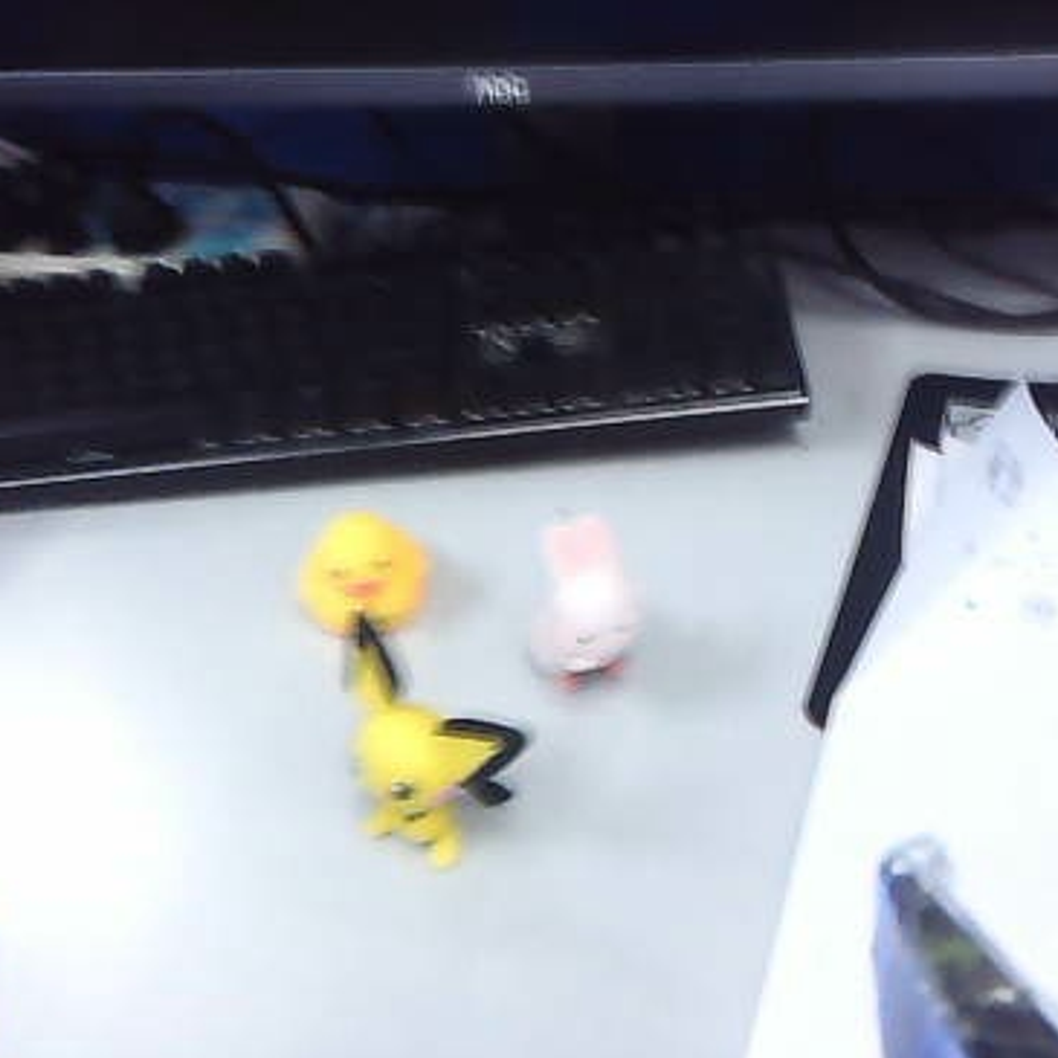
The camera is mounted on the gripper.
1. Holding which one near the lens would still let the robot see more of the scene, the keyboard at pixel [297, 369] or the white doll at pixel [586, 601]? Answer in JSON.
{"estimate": "the white doll"}
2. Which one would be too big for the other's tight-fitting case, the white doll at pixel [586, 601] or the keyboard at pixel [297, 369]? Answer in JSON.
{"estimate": "the keyboard"}
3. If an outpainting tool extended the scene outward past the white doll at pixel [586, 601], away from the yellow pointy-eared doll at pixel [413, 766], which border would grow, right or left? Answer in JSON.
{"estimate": "right"}
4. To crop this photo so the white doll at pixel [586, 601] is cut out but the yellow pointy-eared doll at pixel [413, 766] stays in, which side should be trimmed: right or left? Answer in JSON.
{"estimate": "right"}
